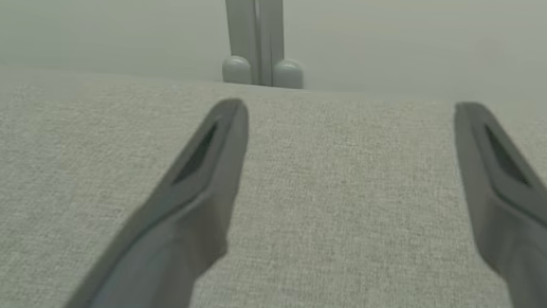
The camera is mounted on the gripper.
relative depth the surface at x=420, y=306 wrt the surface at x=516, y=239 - 17 centimeters.
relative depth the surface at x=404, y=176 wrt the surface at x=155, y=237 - 24 centimeters.
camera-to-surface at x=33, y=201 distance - 31 centimeters.
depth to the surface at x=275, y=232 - 28 centimeters.
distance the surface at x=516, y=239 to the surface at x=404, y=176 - 24 centimeters.
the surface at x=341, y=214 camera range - 29 centimeters.
